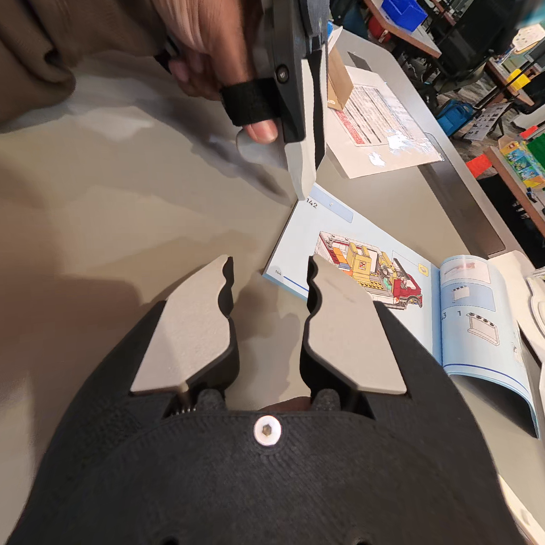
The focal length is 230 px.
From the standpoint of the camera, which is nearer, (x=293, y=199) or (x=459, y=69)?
(x=293, y=199)

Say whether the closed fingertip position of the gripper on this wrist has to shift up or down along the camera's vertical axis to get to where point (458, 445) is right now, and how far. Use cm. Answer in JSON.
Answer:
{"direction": "down", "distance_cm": 4.7}

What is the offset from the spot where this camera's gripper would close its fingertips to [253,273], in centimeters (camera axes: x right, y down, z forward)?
(-1.3, 0.9, 3.0)

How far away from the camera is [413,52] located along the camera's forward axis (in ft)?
6.14

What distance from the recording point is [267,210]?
0.20m

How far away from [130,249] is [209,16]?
0.14 m

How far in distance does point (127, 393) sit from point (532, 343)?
449 millimetres

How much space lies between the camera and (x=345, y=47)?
0.44m

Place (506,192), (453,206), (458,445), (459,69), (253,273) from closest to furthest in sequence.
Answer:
1. (458,445)
2. (253,273)
3. (453,206)
4. (506,192)
5. (459,69)

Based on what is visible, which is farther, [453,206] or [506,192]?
[506,192]

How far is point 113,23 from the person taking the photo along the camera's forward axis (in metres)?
0.13

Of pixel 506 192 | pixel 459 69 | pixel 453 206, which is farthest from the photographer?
pixel 459 69

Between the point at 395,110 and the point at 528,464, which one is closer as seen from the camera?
the point at 528,464

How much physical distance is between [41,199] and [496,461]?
400mm

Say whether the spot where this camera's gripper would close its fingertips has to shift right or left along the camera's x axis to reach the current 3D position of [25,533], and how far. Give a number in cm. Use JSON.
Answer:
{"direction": "left", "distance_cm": 4.2}

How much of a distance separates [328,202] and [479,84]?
761.9 cm

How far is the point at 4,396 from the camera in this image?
0.331 feet

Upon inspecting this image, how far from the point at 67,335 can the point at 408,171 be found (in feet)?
1.42

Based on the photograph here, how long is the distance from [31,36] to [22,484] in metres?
0.21

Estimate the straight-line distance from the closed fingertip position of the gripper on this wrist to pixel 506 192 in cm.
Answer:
177.8

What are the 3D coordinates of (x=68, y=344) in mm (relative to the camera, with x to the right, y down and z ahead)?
(-104, 36, 116)

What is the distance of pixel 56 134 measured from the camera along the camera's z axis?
154mm

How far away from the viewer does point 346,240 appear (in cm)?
22.7

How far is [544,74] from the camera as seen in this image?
3.01 metres

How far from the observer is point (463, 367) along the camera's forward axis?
0.19 meters

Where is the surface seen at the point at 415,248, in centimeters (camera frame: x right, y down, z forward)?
(17.4, -2.9, 27.7)

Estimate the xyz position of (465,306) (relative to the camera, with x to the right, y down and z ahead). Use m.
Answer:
(0.181, 0.032, 0.214)
